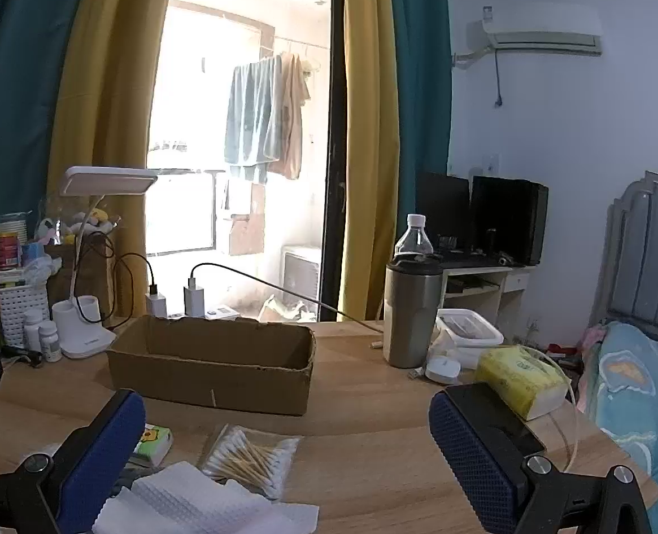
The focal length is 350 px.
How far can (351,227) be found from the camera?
1.169 m

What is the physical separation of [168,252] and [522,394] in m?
2.293

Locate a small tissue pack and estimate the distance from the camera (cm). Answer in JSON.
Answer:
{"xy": [154, 442], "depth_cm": 27.2}

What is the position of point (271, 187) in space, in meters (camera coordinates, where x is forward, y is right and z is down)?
(1.982, -0.326, -0.470)

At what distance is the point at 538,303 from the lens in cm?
188.1

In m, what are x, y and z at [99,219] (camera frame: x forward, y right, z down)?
(0.586, -0.456, -0.104)

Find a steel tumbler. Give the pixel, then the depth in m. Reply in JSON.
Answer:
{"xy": [411, 310], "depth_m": 0.493}

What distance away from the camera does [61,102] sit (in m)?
0.535

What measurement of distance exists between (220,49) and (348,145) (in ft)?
4.128

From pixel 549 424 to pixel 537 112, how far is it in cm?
208.6

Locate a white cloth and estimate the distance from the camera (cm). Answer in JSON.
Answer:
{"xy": [201, 519], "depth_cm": 17.7}

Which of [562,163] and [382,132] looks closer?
[382,132]

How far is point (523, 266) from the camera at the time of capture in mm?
1660

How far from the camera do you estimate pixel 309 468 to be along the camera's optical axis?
29.9cm

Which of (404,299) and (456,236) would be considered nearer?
(404,299)

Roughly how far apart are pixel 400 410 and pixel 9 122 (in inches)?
37.39

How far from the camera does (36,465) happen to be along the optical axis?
4.9 cm

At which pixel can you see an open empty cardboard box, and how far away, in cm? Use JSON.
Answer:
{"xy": [212, 366], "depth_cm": 35.8}

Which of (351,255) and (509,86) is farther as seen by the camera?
(509,86)

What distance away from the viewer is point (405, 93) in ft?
3.882

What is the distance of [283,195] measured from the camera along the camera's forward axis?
1977mm
